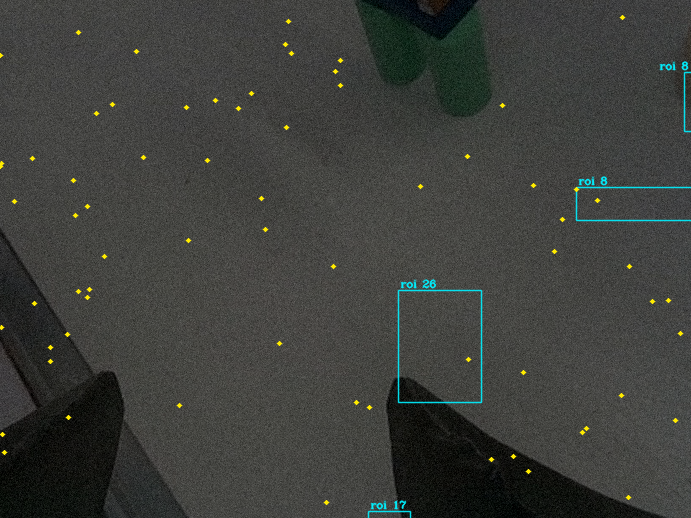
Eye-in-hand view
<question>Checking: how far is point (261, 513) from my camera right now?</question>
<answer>The camera is 12.8in from point (261, 513).</answer>
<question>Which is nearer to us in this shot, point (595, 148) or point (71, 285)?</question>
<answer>Point (595, 148) is in front.</answer>
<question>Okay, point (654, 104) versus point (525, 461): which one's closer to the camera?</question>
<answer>point (525, 461)</answer>
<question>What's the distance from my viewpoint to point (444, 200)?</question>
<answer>It's roughly 14.6in from the lens.</answer>
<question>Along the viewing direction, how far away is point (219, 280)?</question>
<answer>The camera is 15.4in from point (219, 280).</answer>
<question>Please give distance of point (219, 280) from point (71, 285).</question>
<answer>Straight line: 4.3in.</answer>
